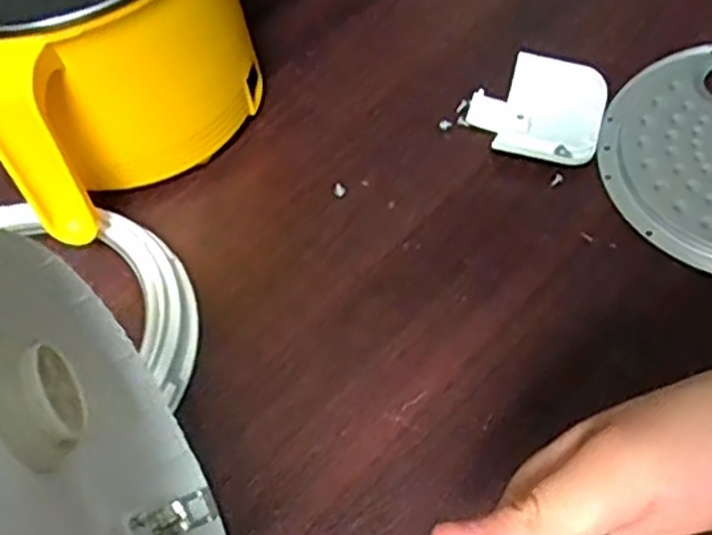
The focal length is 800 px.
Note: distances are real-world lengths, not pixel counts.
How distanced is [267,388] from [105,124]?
169 mm

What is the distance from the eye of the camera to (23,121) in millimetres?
403

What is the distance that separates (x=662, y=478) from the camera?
19.5 centimetres

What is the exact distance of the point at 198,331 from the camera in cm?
43.2

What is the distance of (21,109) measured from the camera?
398 mm

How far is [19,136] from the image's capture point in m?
0.410

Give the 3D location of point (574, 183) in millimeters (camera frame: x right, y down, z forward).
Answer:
(125, -48, 447)

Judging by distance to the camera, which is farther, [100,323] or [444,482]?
[444,482]

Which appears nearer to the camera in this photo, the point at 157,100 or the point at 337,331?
the point at 337,331

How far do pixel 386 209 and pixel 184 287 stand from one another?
120 millimetres

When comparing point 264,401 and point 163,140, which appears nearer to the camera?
point 264,401

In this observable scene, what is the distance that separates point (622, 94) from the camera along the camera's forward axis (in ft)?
1.575

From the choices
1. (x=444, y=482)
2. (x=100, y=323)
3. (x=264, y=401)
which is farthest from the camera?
(x=264, y=401)

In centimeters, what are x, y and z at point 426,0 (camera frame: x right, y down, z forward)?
(5.1, -18.8, 57.0)

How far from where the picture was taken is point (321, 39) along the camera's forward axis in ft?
1.880

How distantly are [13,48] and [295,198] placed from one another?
0.528ft

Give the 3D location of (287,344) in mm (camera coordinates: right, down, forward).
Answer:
(-35, 40, 419)

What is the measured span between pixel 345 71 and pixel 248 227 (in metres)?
0.138

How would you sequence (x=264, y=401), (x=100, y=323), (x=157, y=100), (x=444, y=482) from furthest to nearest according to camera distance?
(x=157, y=100), (x=264, y=401), (x=444, y=482), (x=100, y=323)

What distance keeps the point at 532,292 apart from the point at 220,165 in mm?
212

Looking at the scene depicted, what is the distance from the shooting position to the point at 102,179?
481 mm

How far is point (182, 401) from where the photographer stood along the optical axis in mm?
411

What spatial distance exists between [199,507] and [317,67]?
1.038ft
